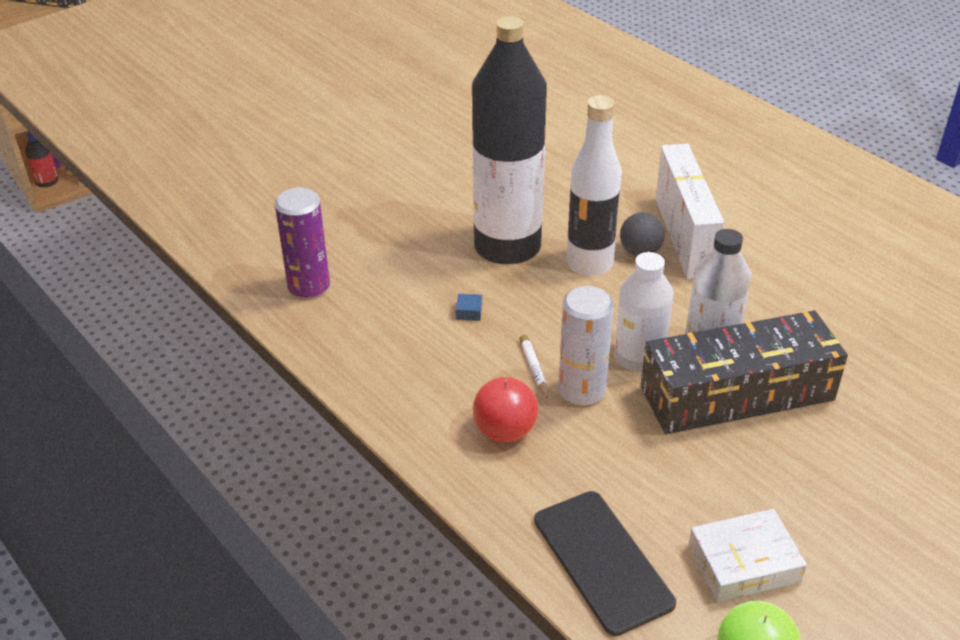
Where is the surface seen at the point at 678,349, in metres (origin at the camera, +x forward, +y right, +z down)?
(1.214, 0.213, 0.032)

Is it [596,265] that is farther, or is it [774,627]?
[596,265]

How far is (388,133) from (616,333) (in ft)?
1.85

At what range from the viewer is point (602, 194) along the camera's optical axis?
133.8 centimetres

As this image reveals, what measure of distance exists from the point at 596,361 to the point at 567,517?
6.92 inches

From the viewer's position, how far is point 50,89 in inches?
69.89

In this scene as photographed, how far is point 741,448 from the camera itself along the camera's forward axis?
1.20 metres

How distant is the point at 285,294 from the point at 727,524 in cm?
61.3

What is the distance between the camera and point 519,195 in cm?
136.9

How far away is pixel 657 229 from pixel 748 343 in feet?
0.81

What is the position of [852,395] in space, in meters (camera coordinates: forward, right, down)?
(1.259, 0.415, 0.084)

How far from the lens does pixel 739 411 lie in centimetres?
122.2

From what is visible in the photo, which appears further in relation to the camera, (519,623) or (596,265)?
(519,623)

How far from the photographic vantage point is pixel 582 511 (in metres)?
1.13

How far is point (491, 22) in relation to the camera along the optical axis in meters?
1.93

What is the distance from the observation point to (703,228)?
1.36 m
